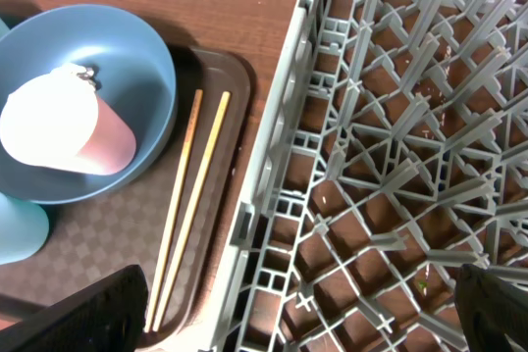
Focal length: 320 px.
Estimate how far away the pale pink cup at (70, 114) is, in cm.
25.5
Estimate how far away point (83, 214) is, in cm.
31.7
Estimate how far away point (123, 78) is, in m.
0.343
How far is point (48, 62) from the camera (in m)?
0.332
